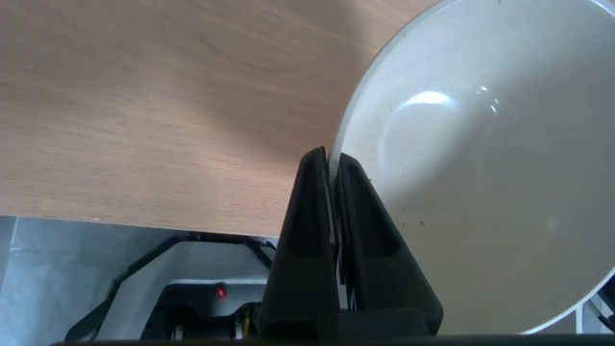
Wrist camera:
### Taking depth into account, what's the distance between the surface at (510, 185) and the surface at (505, 307) in cm? Round it.
6

### How far from the camera would you say the surface at (510, 185) is in cm? Round it.
16

### Check: the surface at (401, 122) nearer than 10 cm to camera?
no

### If I'm looking through this camera, how far away is the surface at (584, 193) in cm? Round it.
14

### From this vantage point, how far off is the surface at (488, 90) in cm? Round it.
15

